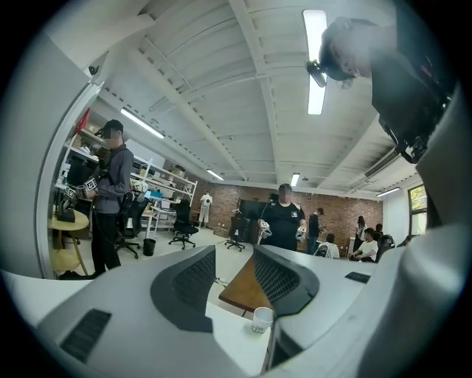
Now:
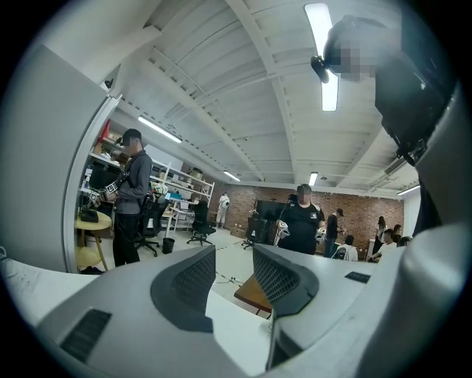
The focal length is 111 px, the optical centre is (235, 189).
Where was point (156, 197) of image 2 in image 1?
[135, 195]
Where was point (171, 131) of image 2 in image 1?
[154, 125]
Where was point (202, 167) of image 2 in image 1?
[185, 164]
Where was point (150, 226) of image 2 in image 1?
[129, 226]
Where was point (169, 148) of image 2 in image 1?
[150, 144]
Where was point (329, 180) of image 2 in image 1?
[310, 181]
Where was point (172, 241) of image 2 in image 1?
[154, 241]
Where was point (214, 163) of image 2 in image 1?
[198, 161]
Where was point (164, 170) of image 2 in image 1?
[144, 167]
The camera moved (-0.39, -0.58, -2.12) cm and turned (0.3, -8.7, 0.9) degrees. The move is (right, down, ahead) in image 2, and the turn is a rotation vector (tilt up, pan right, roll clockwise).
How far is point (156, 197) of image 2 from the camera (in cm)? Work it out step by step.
Match in image 1: (135, 195)
Lens distortion: too large to triangulate
Depth ≈ 152.3 cm
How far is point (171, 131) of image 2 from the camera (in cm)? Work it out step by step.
Match in image 1: (154, 125)
Lens distortion: too large to triangulate
Depth ≈ 289.6 cm
